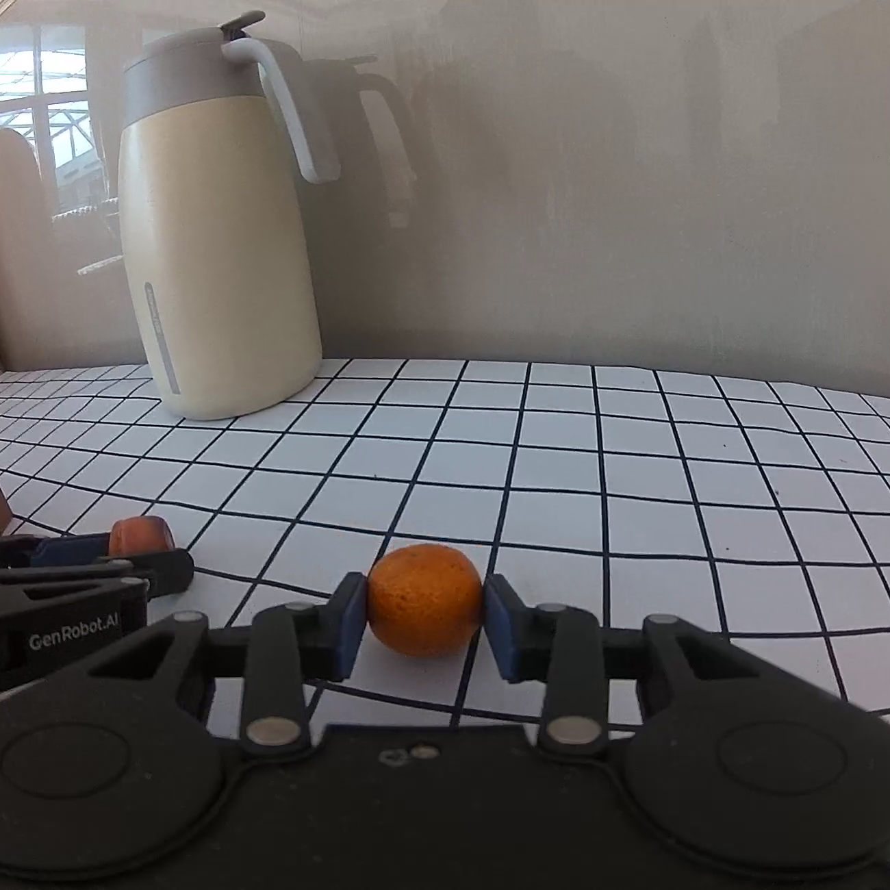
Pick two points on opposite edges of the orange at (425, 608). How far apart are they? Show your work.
True size ≈ 3.2 cm
Edge pixels: (425, 543), (425, 656)
Size in pixels = 656 − 543 = 113 px
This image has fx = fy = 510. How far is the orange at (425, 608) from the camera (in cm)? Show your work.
Depth = focal length × true size ÷ size in pixels = 510 × 3.2 ÷ 113 = 14.4 cm
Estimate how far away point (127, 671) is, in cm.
7.0
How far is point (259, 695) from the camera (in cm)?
6.4
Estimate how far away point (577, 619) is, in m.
0.090
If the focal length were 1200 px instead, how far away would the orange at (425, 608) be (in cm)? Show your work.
Depth = focal length × true size ÷ size in pixels = 1200 × 3.2 ÷ 113 = 34.0 cm
